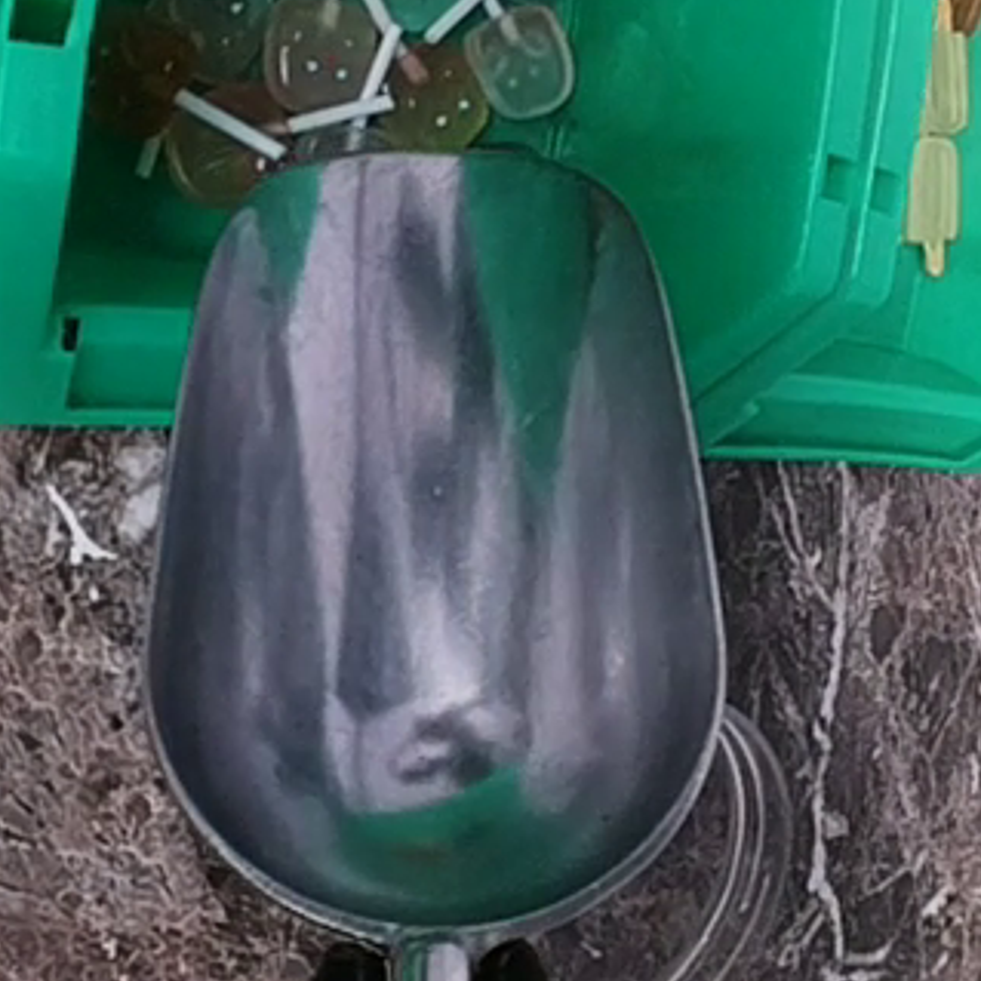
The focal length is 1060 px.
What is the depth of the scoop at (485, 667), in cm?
10.6
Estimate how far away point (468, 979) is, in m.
0.082
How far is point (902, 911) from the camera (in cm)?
29.9
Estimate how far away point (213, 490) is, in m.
0.104
